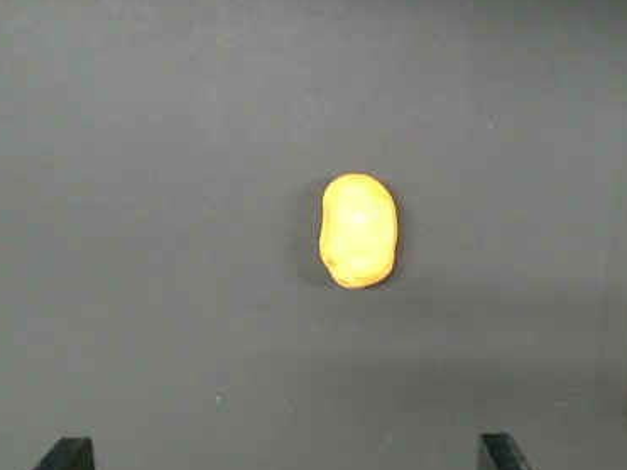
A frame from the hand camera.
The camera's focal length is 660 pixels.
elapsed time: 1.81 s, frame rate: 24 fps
Question: Is it more than 34cm from the camera to the potato located at column 359, row 232?
Answer: yes

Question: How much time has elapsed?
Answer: 1.81 s

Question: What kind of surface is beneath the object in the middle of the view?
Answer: A plain grey surface

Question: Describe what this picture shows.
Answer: A rounded, lumpy yellow object lies alone on a plain grey surface, with two dark gripper tips at the bottom edge.

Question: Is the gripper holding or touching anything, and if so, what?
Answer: The gripper isn't holding anything.

Question: what's the real distance the potato located at column 359, row 232 to the spot at pixel column 105, row 76
In centimeters, please. Leave out the unit.
Answer: 25.7

Question: how far is it the spot at pixel column 115, row 452 to the spot at pixel column 398, row 217
In centimeters, please. Leave out the unit.
Answer: 34.0

Question: From this vantage point, how far off is the spot at pixel column 193, row 330? In centimeters, please. Leave out the unit.
Answer: 59.4

